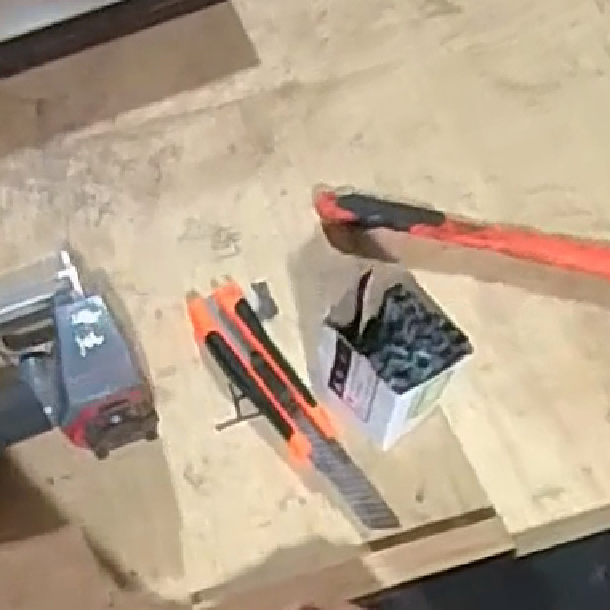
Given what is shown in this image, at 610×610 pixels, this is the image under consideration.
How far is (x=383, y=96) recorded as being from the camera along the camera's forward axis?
0.745 m

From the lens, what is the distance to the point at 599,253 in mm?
667

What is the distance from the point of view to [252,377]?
1.975ft

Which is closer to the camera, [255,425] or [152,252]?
[255,425]

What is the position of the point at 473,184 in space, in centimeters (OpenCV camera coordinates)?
(12.6, -9.1, 71.4)

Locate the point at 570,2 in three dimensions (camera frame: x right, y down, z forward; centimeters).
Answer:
(23.6, -27.0, 83.5)

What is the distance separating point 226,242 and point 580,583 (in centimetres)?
30.7

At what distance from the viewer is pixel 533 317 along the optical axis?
65.1 centimetres

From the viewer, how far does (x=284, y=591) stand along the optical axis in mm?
537

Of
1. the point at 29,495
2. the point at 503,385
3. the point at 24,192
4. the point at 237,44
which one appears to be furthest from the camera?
the point at 237,44

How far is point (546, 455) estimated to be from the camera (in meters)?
0.596

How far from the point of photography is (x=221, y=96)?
740mm

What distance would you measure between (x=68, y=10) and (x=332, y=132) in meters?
0.242

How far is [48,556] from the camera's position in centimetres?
55.0

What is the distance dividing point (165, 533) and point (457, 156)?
35.5 centimetres

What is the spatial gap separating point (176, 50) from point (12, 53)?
0.141 metres

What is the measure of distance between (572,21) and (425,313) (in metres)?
0.413

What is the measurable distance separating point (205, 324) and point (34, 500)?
0.153 meters

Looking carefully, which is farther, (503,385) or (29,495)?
(503,385)

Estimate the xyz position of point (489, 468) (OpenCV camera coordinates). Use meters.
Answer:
(0.109, 0.097, 0.592)

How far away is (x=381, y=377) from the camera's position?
0.523 m

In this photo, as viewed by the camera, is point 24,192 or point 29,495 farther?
point 24,192

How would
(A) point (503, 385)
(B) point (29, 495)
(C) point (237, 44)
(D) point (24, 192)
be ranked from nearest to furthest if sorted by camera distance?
(B) point (29, 495)
(A) point (503, 385)
(D) point (24, 192)
(C) point (237, 44)
